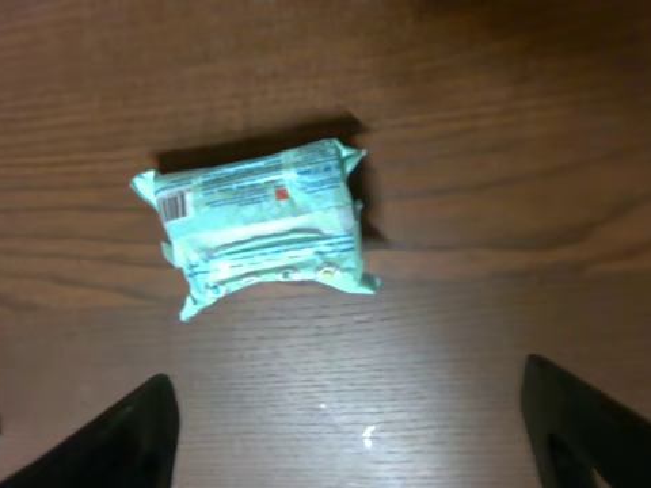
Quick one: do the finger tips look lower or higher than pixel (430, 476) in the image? Higher
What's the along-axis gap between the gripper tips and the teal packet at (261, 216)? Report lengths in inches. 4.7 in
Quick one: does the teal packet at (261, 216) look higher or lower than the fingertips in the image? Higher
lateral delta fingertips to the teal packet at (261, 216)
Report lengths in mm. Left by 36 mm
